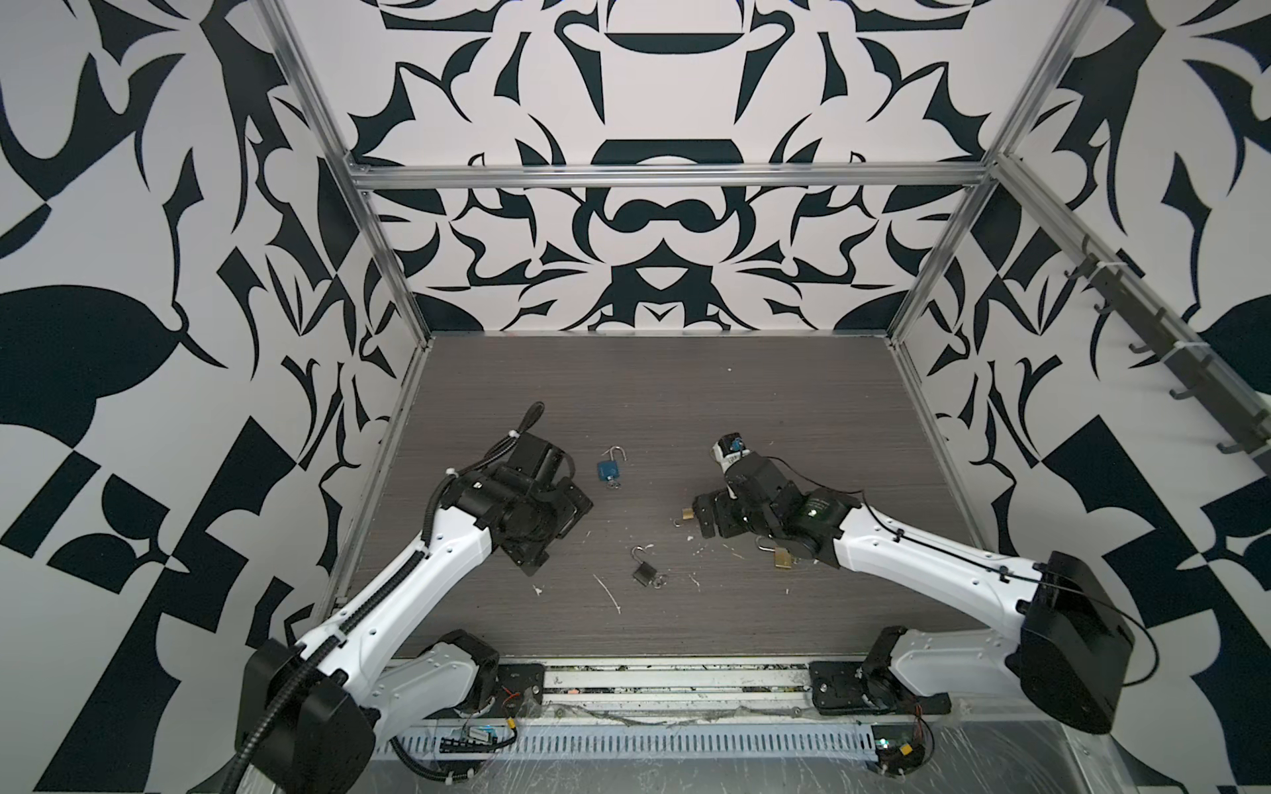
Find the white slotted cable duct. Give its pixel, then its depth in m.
(420, 745), 0.713 m
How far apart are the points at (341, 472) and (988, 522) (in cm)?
124.7
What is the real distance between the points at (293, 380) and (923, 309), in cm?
131.3
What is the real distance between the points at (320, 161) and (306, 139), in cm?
3.6
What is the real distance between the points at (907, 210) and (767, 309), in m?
0.36
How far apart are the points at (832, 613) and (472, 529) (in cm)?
63.3
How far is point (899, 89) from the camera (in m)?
0.85
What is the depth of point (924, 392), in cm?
120.0
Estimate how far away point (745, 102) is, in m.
0.87
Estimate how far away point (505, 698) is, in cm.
72.4
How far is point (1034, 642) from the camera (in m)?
0.42
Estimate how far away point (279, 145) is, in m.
0.80
